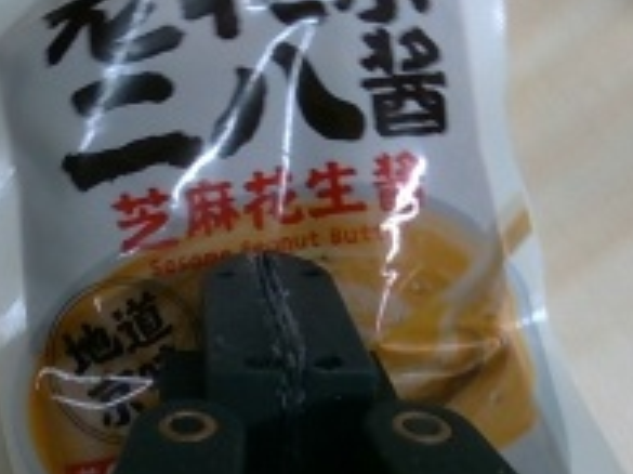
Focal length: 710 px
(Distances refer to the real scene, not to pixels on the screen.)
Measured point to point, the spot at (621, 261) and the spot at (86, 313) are 97 millimetres apart.
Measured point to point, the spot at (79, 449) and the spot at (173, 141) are 41 millimetres apart.
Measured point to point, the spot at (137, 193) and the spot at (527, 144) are 77 millimetres apart.
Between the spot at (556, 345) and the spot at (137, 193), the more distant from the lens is the spot at (556, 345).
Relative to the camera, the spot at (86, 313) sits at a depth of 86 millimetres.
